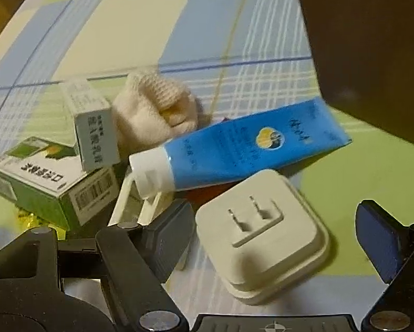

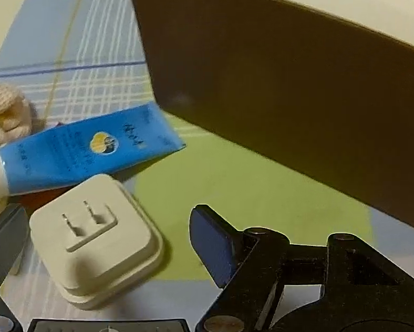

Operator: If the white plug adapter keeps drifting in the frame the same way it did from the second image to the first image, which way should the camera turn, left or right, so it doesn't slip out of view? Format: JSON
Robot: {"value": "right"}
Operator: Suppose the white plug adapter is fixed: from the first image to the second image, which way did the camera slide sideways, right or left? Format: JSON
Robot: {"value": "right"}
